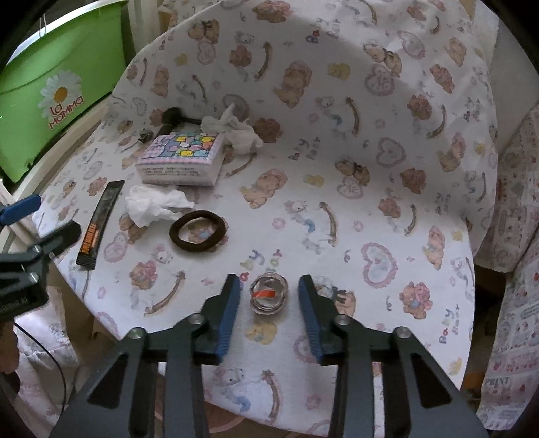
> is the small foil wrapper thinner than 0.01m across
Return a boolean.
False
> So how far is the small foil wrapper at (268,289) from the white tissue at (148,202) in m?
A string stretched from the small foil wrapper at (268,289) to the white tissue at (148,202) would measure 0.108m.
